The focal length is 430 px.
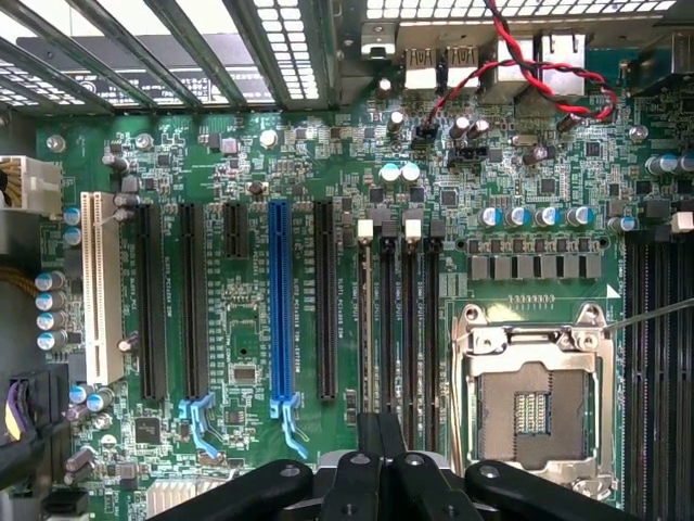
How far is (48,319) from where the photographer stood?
0.194 m

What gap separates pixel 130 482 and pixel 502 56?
0.253 meters

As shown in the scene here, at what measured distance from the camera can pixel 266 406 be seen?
0.665 feet

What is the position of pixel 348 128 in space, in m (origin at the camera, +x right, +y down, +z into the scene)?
(0.001, -0.064, 0.199)

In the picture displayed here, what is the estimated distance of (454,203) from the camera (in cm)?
19.8

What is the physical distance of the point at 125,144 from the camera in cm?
20.0

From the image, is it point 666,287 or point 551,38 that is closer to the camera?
point 551,38

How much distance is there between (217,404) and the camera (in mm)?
203

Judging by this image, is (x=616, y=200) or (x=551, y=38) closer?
(x=551, y=38)

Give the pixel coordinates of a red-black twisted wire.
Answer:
[522, 64]

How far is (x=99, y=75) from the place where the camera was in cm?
15.9

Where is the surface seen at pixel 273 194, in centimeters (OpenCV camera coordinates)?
(-3.4, -3.3, 20.0)

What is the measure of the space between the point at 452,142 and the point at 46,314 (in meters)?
0.203

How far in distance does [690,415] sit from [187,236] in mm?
248

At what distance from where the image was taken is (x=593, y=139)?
0.647 ft

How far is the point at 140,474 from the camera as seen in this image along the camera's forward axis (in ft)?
0.670
